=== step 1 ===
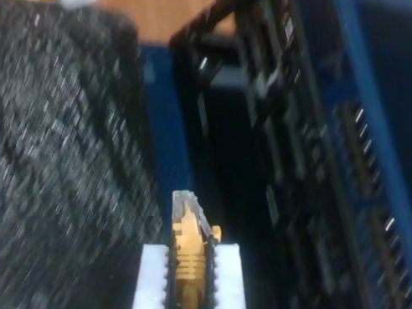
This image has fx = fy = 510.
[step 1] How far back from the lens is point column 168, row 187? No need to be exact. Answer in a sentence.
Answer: The camera sees point column 168, row 187 at a depth of 0.58 meters.
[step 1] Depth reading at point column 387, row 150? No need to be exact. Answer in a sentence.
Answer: As far as I can tell, point column 387, row 150 is 0.44 meters from the camera.
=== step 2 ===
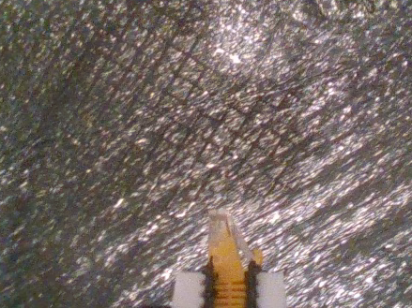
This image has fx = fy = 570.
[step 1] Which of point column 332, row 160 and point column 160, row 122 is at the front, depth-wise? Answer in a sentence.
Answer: Out of point column 332, row 160 and point column 160, row 122, closest to the camera is point column 332, row 160.
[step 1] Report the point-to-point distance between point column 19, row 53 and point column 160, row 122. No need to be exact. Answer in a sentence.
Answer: The 3D distance between point column 19, row 53 and point column 160, row 122 comes to 0.17 meters.
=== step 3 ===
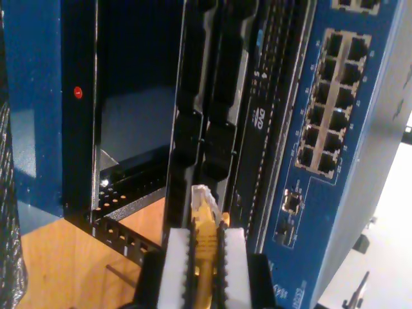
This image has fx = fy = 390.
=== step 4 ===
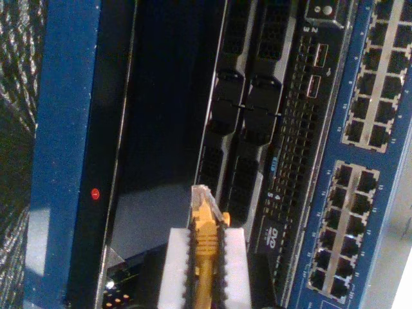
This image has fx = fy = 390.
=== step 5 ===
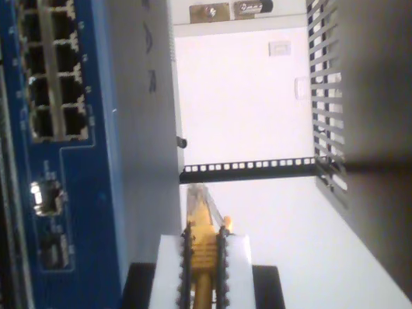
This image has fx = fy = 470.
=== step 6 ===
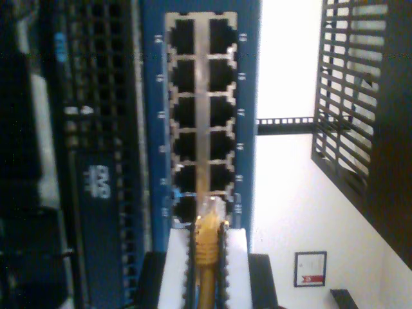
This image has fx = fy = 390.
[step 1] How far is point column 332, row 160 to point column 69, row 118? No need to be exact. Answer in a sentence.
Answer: Between point column 332, row 160 and point column 69, row 118, the distance is 0.27 meters.
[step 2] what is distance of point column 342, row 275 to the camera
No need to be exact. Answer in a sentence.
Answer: The distance between the lens and point column 342, row 275 is 0.26 meters.
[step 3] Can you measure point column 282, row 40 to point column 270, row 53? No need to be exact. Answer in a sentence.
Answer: Measured in 3D, the distance from point column 282, row 40 to point column 270, row 53 is 0.01 meters.
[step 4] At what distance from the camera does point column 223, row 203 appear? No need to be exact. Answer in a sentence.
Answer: In camera coordinates, point column 223, row 203 has a depth of 0.28 meters.
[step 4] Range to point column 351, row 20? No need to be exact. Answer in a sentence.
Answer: Point column 351, row 20 appears at a camera distance of 0.24 meters.
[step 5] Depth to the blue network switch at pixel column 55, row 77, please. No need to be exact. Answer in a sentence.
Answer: From the lens, the blue network switch at pixel column 55, row 77 is about 0.21 meters away.
